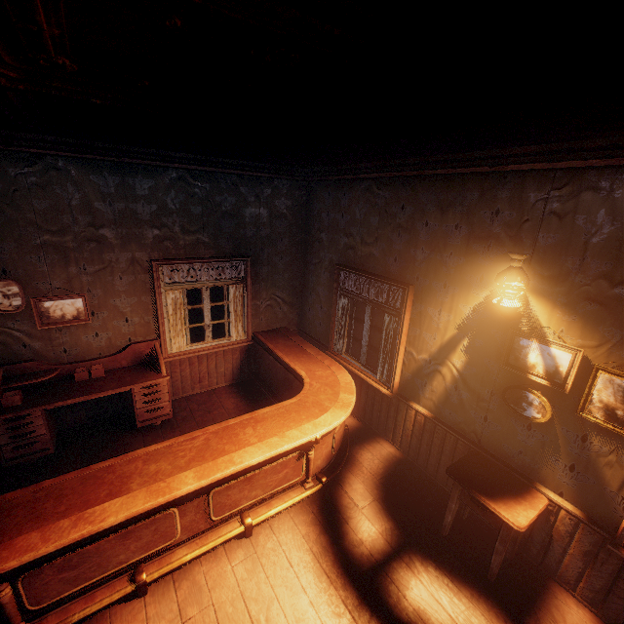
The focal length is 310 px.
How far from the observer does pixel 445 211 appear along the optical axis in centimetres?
354

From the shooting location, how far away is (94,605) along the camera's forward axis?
257 centimetres

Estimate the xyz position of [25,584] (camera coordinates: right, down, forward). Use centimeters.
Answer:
(-208, 198, 227)

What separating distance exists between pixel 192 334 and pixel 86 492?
7.66 metres

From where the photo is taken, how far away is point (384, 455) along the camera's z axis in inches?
177

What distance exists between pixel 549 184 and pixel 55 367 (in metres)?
6.12

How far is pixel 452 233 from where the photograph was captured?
349cm

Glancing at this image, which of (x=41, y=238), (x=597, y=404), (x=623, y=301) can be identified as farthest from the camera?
(x=41, y=238)

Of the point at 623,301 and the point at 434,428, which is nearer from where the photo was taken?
the point at 623,301

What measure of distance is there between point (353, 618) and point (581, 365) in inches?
116

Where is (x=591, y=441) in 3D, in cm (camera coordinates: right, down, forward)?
(242, 112, 270)

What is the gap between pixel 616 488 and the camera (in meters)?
2.61

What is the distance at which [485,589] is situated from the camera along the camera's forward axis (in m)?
2.97

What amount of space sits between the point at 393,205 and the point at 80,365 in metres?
4.92

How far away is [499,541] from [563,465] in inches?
36.3

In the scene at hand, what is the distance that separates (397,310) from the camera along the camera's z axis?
14.2ft

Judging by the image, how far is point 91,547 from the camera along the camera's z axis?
2461mm

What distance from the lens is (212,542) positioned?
3094mm

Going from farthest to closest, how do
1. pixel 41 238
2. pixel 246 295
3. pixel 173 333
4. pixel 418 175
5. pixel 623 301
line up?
pixel 246 295
pixel 173 333
pixel 41 238
pixel 418 175
pixel 623 301

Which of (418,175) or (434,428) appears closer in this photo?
(418,175)

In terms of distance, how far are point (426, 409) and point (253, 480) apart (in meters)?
2.35

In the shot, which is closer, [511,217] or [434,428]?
[511,217]

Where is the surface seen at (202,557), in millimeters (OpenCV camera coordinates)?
(-1090, 2438, 3102)
